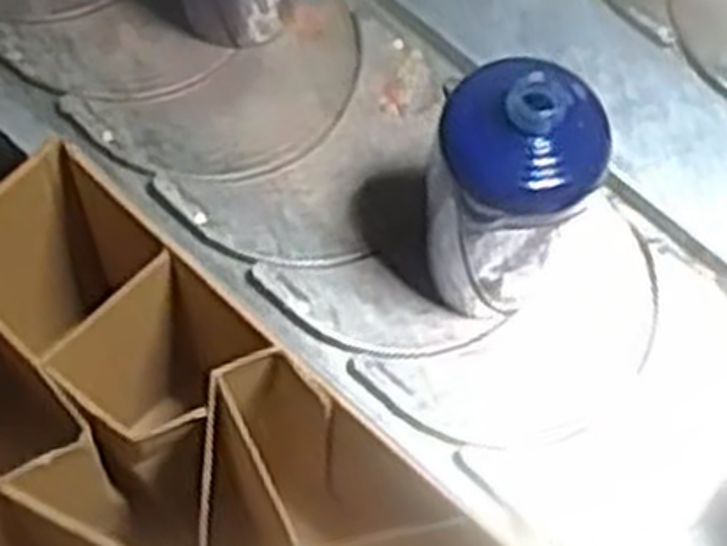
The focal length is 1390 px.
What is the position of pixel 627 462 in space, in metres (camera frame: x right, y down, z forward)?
(0.146, 0.104, 0.770)

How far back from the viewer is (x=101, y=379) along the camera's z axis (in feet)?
2.214

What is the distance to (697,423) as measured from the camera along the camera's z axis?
0.778 m

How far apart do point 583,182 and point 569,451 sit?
18.7 centimetres

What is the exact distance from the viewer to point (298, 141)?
0.816 m

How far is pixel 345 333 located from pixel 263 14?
20.6 centimetres

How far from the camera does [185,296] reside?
0.671 metres

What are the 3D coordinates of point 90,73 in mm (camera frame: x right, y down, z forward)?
(-159, -117, 820)

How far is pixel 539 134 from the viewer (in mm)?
633

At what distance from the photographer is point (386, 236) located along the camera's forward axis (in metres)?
0.786

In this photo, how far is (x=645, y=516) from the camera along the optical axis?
757 mm

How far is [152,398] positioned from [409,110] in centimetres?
24.9

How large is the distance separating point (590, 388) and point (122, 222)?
276 mm

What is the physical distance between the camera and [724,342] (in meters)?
0.796

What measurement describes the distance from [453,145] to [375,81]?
0.192 m

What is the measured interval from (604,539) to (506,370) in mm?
105

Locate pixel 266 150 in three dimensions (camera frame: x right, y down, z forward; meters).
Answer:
(-0.056, -0.071, 0.813)

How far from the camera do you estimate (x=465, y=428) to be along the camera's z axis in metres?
0.760
